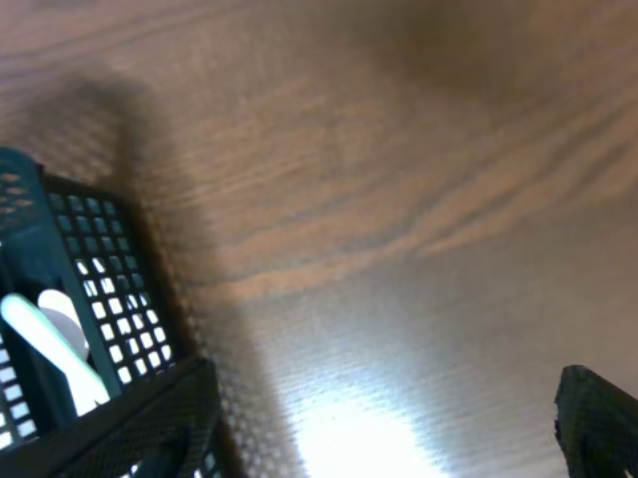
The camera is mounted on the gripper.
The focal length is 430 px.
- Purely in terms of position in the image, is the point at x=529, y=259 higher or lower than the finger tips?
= Higher
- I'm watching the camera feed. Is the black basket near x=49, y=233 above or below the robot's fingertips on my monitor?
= Above
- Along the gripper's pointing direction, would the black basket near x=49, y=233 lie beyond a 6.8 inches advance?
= No
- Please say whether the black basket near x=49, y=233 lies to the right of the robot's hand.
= No
